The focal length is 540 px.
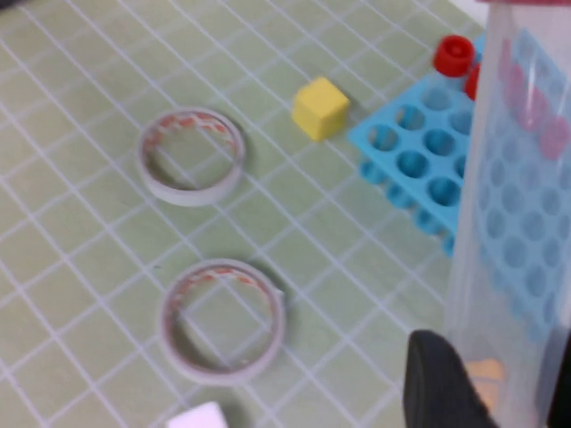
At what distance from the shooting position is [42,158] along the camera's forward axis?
459 millimetres

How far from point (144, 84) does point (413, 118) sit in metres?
0.24

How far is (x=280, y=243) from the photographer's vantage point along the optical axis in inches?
17.41

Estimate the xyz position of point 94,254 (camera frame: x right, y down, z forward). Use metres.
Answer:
(-0.145, 0.027, 0.427)

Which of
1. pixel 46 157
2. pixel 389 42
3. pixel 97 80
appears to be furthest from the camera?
pixel 389 42

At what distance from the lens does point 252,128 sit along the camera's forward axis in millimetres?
486

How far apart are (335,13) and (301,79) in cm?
9.1

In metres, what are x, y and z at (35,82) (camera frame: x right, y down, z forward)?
(-0.219, -0.124, 0.490)

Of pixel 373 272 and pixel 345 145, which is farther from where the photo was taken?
pixel 345 145

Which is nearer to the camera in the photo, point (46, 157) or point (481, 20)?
point (46, 157)

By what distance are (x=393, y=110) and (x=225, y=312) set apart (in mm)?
219

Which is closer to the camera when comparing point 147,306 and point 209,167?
point 147,306

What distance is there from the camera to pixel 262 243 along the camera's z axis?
0.44 meters

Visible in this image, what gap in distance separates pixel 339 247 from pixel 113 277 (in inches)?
7.13

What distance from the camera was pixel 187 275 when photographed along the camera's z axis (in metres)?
0.42

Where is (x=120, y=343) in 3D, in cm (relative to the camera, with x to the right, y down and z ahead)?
(-11.6, 9.1, 39.9)

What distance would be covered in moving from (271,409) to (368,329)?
9.5 cm

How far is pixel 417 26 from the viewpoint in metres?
0.55

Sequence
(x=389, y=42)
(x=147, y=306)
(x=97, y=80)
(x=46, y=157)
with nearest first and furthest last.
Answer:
(x=147, y=306) → (x=46, y=157) → (x=97, y=80) → (x=389, y=42)

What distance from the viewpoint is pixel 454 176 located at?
429 mm

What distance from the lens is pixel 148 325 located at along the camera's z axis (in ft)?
1.33

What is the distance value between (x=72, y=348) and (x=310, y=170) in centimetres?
23.7

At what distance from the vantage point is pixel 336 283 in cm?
43.1
